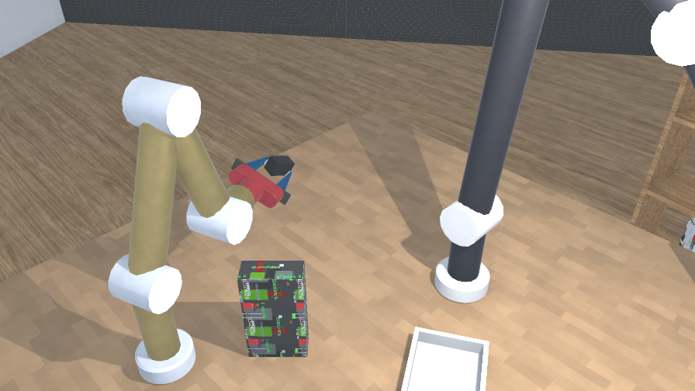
| viewer distance to the box at x=274, y=307 | 844 mm |
| the block at x=278, y=165 observed depth | 1047 mm |
| depth at pixel x=167, y=362 | 857 mm |
| pixel x=281, y=340 depth value | 887 mm |
